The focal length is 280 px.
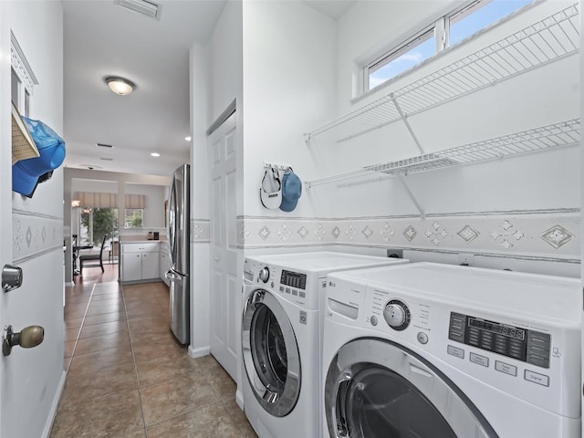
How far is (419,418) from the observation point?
74 cm

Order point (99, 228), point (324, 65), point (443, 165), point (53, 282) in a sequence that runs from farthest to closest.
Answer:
point (99, 228) > point (324, 65) > point (53, 282) > point (443, 165)

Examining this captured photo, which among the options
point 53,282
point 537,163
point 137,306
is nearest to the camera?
point 537,163

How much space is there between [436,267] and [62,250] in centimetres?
253

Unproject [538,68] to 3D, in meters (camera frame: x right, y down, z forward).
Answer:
(1.04, -0.63, 1.18)

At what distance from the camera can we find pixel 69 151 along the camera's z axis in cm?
561

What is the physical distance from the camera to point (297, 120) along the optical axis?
201cm

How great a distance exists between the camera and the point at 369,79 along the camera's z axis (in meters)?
2.10

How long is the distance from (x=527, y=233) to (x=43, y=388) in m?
2.43

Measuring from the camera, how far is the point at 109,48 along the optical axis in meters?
2.59

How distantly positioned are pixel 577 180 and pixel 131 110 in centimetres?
459

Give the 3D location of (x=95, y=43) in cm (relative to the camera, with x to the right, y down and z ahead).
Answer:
(-176, -157, 251)

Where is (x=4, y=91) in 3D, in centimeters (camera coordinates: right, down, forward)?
(-68, -30, 66)

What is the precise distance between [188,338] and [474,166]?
261 cm

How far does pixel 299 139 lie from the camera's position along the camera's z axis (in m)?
2.01

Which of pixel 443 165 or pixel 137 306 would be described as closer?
pixel 443 165

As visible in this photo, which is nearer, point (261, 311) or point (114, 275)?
point (261, 311)

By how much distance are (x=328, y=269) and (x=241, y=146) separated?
41.3 inches

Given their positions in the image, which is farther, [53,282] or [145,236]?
[145,236]

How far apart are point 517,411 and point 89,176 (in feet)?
28.7

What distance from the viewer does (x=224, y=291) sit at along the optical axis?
7.09 ft

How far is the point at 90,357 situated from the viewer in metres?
2.42

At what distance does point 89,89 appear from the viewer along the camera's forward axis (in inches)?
131
